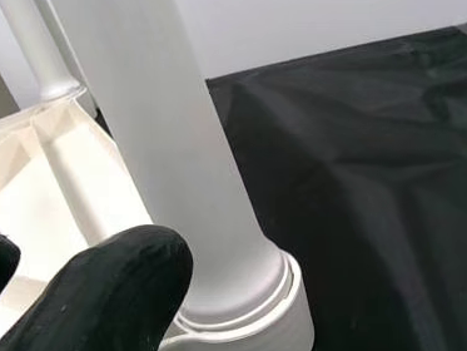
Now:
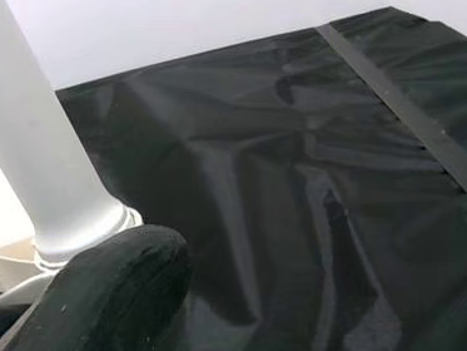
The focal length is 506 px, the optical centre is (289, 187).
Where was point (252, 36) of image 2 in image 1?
[383, 36]
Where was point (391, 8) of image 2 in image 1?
out of view
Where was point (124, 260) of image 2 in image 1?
on the gripper
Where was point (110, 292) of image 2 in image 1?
on the gripper
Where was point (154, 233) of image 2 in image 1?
on the gripper
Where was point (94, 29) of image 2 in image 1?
[212, 25]
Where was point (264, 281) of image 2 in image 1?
out of view
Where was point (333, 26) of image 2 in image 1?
out of view
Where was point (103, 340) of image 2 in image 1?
on the gripper
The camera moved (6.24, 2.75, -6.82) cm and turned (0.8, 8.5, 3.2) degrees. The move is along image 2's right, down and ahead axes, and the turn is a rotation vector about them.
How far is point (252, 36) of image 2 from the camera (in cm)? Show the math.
In image 1: (383, 36)
Lens distortion: small
Without the rotation = (383, 36) rotated by (-0.8, -8.5, -3.2) degrees = (299, 43)
Parallax in x = 299 - 252 = 47 px
Pixels from centre = 299 - 289 = 10 px
Depth = (focal length · move right - pixels from centre · move ahead) / parallax = (506 · 6.24 - 10 · (-6.82)) / 47 = (3157.44 - (-68.2)) / 47 = 3225.64 / 47 = 68.6 cm
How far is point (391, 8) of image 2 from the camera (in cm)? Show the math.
In image 1: out of view, so can't triangulate
Depth ≈ 67.4 cm
